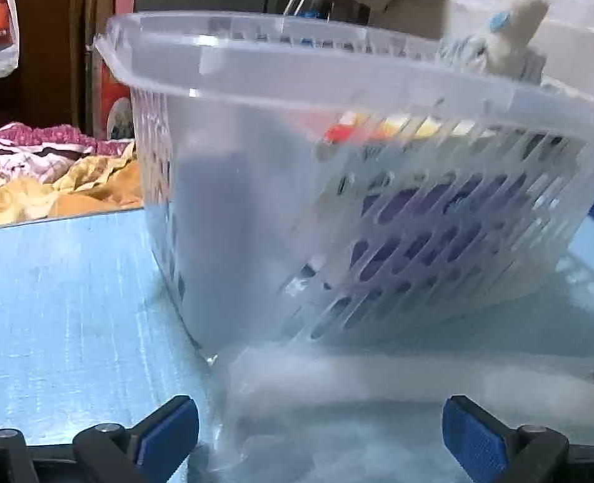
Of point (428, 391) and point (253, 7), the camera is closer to point (428, 391).
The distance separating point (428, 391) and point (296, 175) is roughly 10 cm.
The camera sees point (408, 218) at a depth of 18 cm.
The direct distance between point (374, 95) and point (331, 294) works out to 8 cm.
